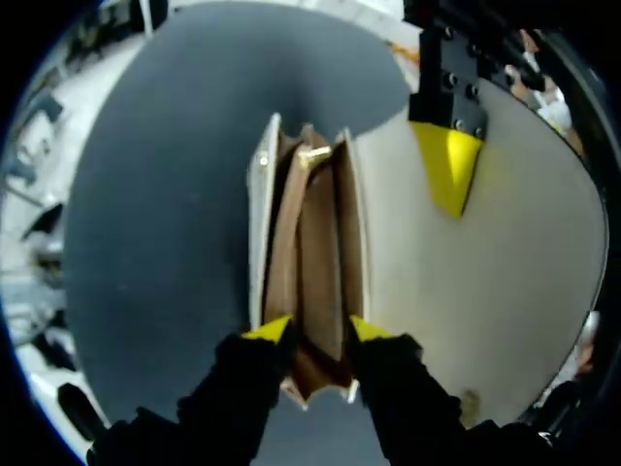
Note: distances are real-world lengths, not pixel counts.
Operator: Straight-line distance, pixel (286,123) to pixel (463,279)? Round it.
Robot: ~27 cm
Operator: Pixel (287,204) and pixel (235,192): distance? Round it.
Robot: ~13 cm
Operator: If you measured from the camera, would pixel (287,204) or pixel (235,192) be closer?
Robot: Pixel (287,204)
Operator: How far away does pixel (463,279) sit from the point where this was shot? Round it.
Robot: ~8 cm
Operator: If I'm looking through this camera, how far away is pixel (454,332)? Round it.
Robot: ~8 cm
Operator: Measure the straight-line distance from pixel (466,236) to pixel (327,91). Round it.
Robot: ~33 cm
Operator: At what distance from the camera does pixel (466,236) appear? Round it.
Robot: ~8 cm
Operator: Which is closer to where the photo was taken from, pixel (286,123) or pixel (327,91)?
Robot: Pixel (286,123)
